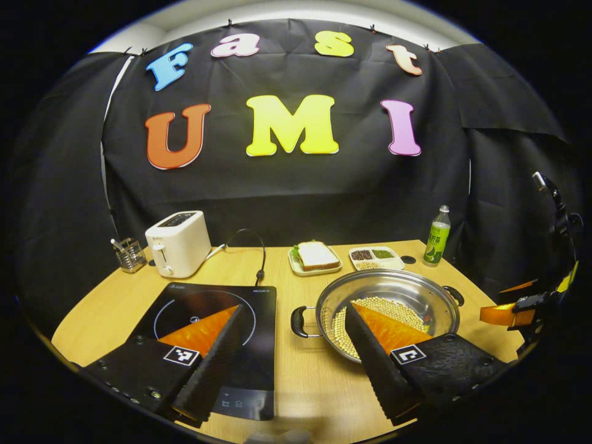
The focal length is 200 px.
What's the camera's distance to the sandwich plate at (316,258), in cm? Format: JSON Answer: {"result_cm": 51.8}
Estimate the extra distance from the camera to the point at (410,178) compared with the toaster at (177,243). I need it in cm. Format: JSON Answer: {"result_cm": 26.9}
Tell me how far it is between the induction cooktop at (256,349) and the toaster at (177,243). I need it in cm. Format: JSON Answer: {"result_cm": 35.0}
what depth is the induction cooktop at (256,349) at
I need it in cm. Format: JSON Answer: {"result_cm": 22.8}
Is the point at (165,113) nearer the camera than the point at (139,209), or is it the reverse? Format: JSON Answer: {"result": "point at (165,113)"}
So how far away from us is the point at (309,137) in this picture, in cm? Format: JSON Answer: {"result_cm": 64.4}
